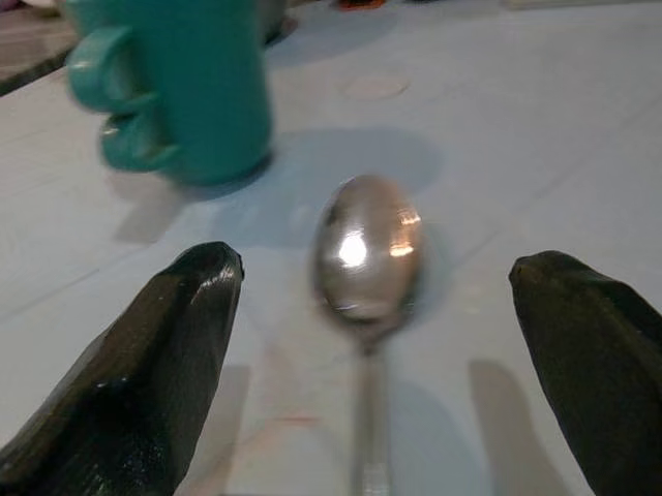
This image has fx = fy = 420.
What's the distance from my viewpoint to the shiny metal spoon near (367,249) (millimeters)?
Roughly 150 millimeters from the viewpoint.
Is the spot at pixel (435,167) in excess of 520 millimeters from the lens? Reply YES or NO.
NO
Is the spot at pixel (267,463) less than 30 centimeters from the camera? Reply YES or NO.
YES
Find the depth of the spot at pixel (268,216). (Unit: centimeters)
20.5 centimeters.
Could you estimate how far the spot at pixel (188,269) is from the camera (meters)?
Estimated at 0.081 meters.
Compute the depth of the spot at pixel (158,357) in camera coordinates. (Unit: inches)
The camera is 2.5 inches from the spot at pixel (158,357).
